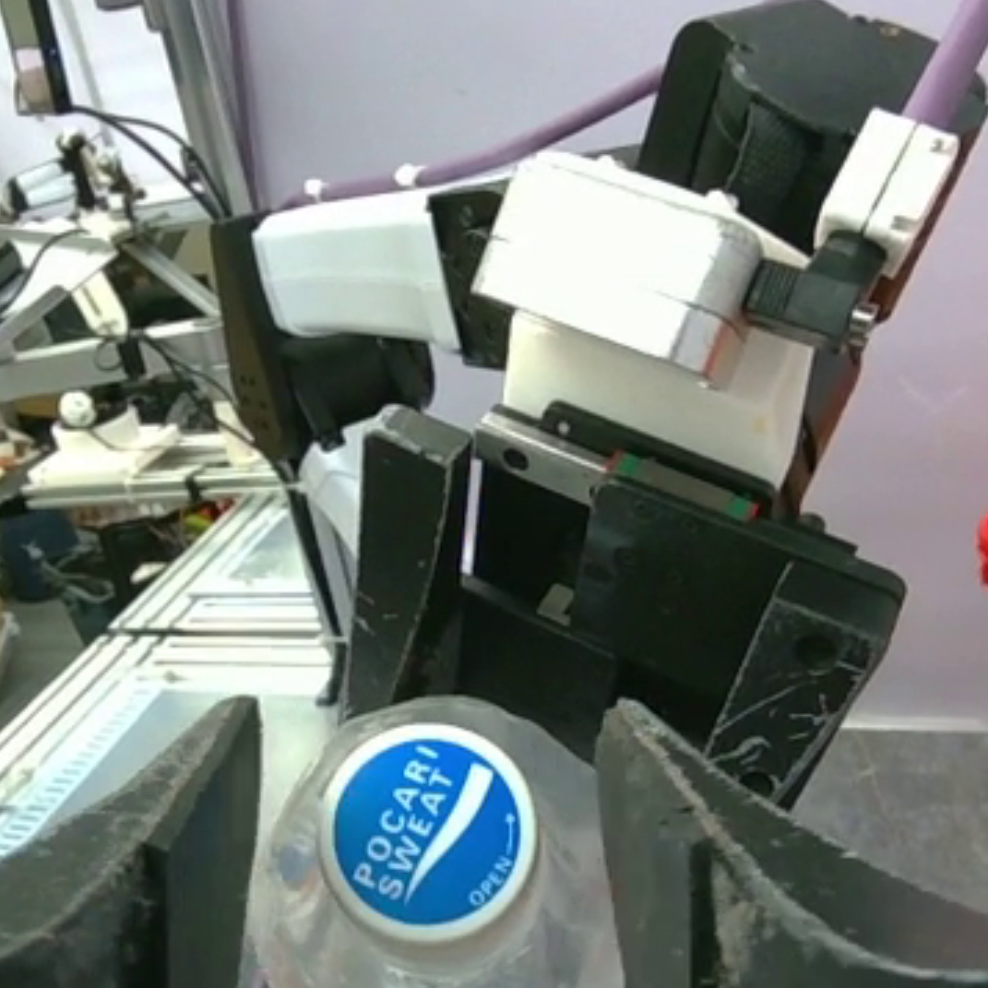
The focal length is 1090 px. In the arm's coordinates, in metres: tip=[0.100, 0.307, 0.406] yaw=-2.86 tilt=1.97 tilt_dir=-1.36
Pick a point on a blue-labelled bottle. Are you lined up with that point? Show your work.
Blue-labelled bottle: pixel (433, 911)
Going straight down, the gripper lands at: (429, 731)
Offset right in the image ≈ -0.003 m
Offset up in the image ≈ -0.014 m
Image right, in the arm's axes = (cos(yaw), sin(yaw)) = (cos(-2.86), sin(-2.86)) = (-0.961, -0.278)
Image up, in the arm's axes = (-sin(yaw), cos(yaw)) = (0.278, -0.961)
Move = offset right × image right + offset up × image up = -0.003 × (-0.961, -0.278) + (-0.014) × (0.278, -0.961) = (-0.001, 0.014) m
Goal = tip + move = (0.100, 0.307) + (-0.001, 0.014) = (0.099, 0.321) m
Length of the move = √((-0.001)² + 0.014²) = 0.014 m
Lined up (within 0.02 m)? 0.014 < 0.02, so yes
